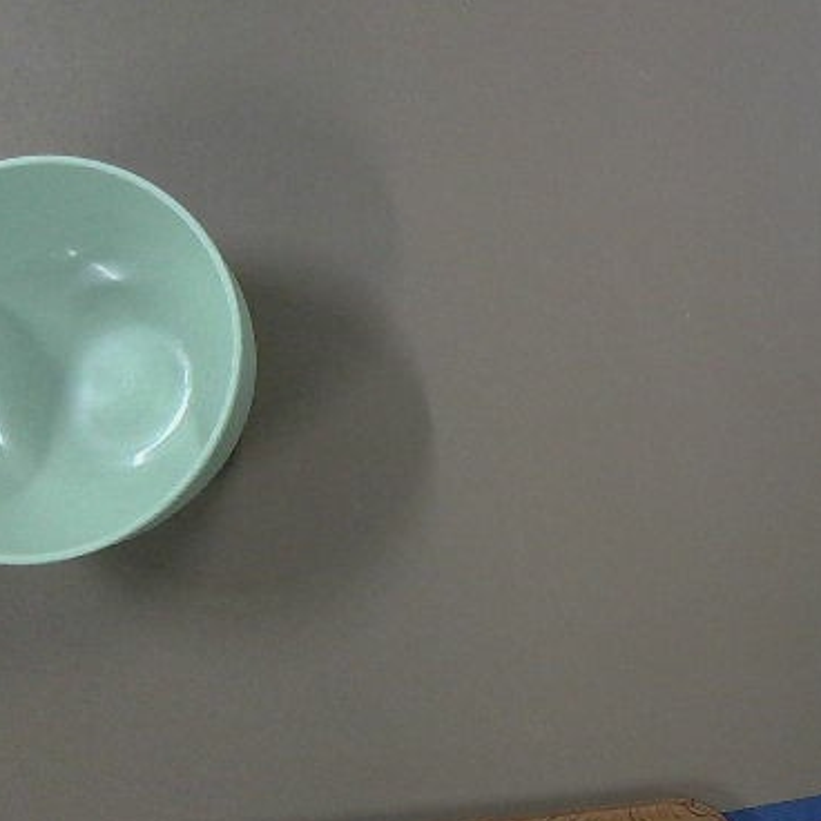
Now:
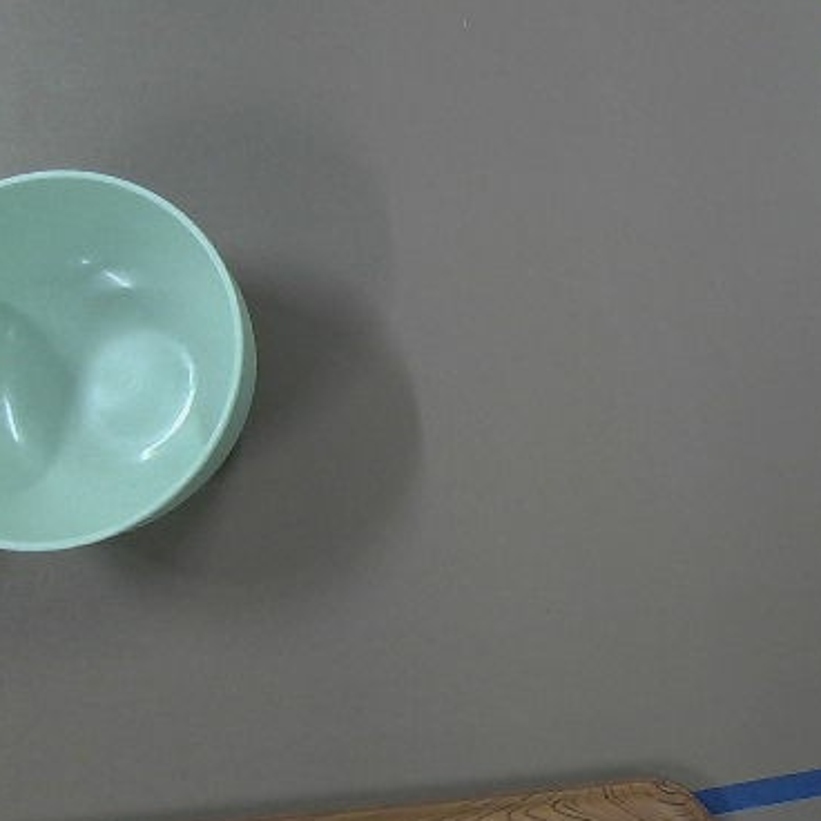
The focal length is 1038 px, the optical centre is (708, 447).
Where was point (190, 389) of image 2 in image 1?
[186, 388]
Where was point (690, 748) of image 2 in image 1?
[720, 766]
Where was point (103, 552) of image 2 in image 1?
[95, 563]
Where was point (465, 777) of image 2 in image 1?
[481, 798]
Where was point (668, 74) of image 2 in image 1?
[690, 50]
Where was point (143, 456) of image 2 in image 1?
[137, 460]
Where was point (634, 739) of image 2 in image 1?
[661, 757]
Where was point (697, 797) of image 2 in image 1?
[728, 819]
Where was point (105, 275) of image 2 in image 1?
[94, 267]
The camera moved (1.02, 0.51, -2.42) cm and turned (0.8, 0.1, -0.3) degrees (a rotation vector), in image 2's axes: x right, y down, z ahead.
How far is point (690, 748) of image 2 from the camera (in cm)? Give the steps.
Same point in image 1: (720, 766)
Lens distortion: small
With the camera's turn undone = (720, 766) rotated by (-0.8, -0.1, 0.3) degrees = (717, 782)
Shift in y = 782 − 748 = 34 px
Pixels from centre = 782 − 447 = 335 px
Depth = (focal length × move down − pixels from centre × move ahead) / shift = (1038 × 0.51 − 335 × (-2.42)) / 34 = (529.38 − (-810.7)) / 34 = 1340.08 / 34 = 39.4 cm
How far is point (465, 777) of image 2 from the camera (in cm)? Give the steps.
Same point in image 1: (481, 798)
Lens distortion: small
With the camera's turn undone = (481, 798) rotated by (-0.8, -0.1, 0.3) degrees = (476, 813)
Shift in y = 813 − 777 = 36 px
Pixels from centre = 813 − 447 = 366 px
Depth = (focal length × move down − pixels from centre × move ahead) / shift = (1038 × 0.51 − 366 × (-2.42)) / 36 = (529.38 − (-885.72)) / 36 = 1415.1 / 36 = 39.3 cm
